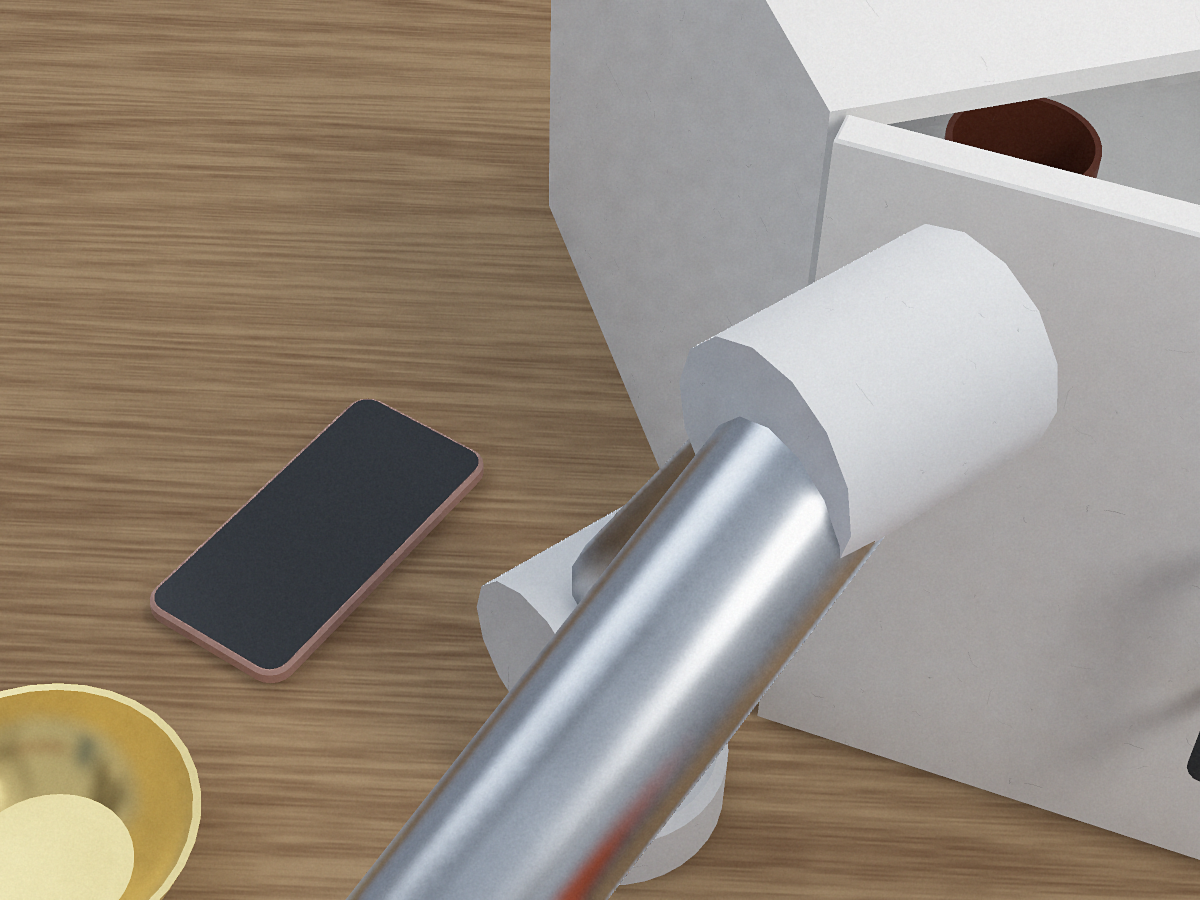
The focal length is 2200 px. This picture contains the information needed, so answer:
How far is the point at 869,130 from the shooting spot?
66.1 centimetres

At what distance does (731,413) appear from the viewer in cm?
56.6

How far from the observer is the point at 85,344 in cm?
100.8

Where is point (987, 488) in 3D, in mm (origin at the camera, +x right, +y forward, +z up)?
(130, 736, -13)

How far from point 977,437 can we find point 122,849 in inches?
16.08

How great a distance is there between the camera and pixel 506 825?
1.739ft

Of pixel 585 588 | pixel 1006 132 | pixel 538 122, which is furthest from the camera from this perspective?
pixel 538 122

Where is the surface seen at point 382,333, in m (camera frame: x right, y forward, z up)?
(-0.101, 1.018, 0.054)

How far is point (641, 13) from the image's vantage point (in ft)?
2.791

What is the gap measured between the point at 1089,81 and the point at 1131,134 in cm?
44.6

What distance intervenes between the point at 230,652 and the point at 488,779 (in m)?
0.364

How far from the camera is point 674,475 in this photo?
25.45 inches

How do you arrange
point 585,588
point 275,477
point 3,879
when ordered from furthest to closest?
1. point 275,477
2. point 3,879
3. point 585,588

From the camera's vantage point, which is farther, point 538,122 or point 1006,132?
point 538,122

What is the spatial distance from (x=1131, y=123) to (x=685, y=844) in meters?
0.501

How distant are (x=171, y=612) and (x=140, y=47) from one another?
1.284 ft

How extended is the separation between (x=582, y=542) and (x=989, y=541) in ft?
0.457

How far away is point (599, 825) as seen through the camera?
1.751 feet

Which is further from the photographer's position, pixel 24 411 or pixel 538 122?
pixel 538 122

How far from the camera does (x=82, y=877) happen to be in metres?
0.813

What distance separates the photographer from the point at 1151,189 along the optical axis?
108.8 centimetres

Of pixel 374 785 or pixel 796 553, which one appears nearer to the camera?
pixel 796 553

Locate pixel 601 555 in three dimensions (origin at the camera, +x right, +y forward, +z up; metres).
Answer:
(0.000, 0.708, -0.034)
